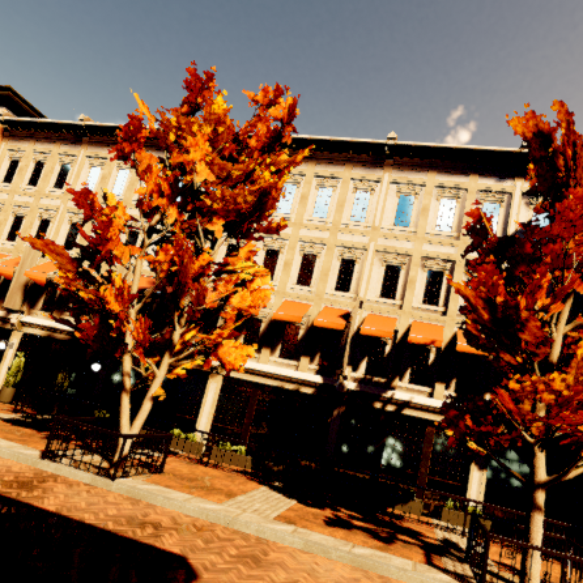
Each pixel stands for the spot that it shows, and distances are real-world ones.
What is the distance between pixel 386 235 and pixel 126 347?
10262 millimetres

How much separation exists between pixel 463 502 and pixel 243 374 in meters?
8.95

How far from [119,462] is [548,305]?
948cm

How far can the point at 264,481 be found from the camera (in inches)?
498

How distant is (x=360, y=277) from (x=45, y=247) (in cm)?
1032

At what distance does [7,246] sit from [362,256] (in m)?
17.3

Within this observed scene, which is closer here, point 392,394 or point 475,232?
point 475,232

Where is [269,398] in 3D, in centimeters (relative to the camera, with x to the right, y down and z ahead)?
(-78, 410, 1573)

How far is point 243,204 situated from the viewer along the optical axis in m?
11.5

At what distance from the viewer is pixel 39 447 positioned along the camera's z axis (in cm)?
1135

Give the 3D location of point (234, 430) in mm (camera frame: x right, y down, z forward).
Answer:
(-2121, 5343, 15727)

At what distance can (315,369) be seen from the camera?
15.6m

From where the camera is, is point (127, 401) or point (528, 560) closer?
point (528, 560)

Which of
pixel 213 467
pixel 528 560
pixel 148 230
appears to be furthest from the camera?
pixel 213 467

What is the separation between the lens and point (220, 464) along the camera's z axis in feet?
46.8

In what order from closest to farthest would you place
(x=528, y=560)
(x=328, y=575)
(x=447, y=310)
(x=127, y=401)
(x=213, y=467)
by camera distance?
(x=328, y=575), (x=528, y=560), (x=127, y=401), (x=213, y=467), (x=447, y=310)

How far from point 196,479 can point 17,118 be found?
69.5 feet

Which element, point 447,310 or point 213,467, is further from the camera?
point 447,310

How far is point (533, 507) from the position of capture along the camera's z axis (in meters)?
7.65

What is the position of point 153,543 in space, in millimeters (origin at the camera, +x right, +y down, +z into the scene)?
(-2251, 4153, 6730)

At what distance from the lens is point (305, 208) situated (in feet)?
58.4

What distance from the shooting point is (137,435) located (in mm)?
9949

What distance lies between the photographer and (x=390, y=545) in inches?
343
